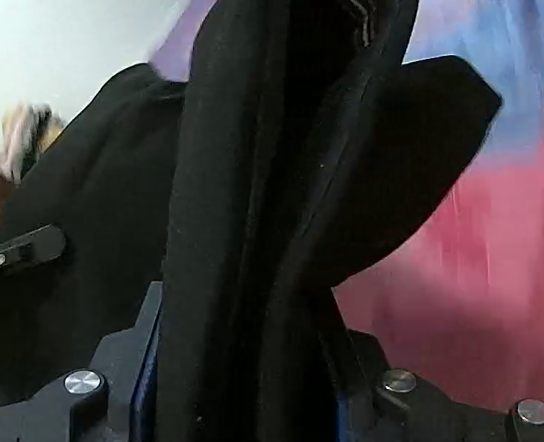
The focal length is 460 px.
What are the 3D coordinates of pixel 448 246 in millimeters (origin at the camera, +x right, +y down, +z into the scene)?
(112, 18, 278)

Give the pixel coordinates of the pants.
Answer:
[288,124]

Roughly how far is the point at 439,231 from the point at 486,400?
0.117 m

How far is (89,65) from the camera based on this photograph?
214.6 cm

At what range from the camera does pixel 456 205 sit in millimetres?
290

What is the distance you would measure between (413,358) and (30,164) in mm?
1765

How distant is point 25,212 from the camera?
9.37 inches

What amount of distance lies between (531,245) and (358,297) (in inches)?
4.62

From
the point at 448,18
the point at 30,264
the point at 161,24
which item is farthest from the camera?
the point at 161,24

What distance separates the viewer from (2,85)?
1833mm

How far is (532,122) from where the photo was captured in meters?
0.279

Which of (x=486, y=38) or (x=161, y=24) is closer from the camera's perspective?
(x=486, y=38)

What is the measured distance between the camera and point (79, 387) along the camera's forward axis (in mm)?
75

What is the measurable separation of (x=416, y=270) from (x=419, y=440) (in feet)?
0.740

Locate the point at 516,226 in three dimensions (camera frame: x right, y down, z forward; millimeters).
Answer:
(149, 7, 253)

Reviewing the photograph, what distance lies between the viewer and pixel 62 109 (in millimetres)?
2066

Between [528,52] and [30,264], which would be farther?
[528,52]

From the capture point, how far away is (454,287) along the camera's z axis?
0.260 meters
